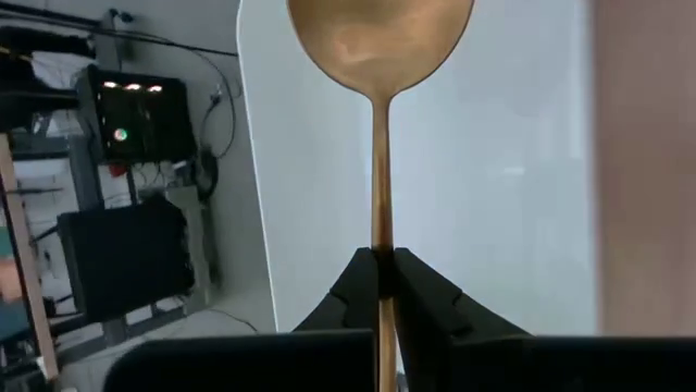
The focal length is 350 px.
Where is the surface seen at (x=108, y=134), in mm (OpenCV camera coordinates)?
(-1258, -336, 1809)

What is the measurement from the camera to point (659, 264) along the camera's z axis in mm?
134

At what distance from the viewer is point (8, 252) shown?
68.53 inches

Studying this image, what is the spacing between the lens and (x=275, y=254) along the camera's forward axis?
172 millimetres

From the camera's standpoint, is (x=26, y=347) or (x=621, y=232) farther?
(x=26, y=347)

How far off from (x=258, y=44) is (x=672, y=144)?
173 millimetres

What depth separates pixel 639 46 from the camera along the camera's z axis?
129 mm

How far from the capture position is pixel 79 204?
1.86 meters

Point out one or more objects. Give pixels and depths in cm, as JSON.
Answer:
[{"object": "gold spoon", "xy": [380, 65], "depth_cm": 10.2}]

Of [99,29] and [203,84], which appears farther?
[99,29]

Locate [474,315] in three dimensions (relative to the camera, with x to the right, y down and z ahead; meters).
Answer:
(0.023, 0.021, 0.065)

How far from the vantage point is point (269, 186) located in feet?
0.57

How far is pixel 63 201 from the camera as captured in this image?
1916mm

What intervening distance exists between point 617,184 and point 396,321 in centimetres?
11.2

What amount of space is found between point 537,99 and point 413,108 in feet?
0.20

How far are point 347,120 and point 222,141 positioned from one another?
1812mm

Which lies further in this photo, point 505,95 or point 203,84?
point 203,84

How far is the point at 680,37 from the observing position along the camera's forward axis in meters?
0.12
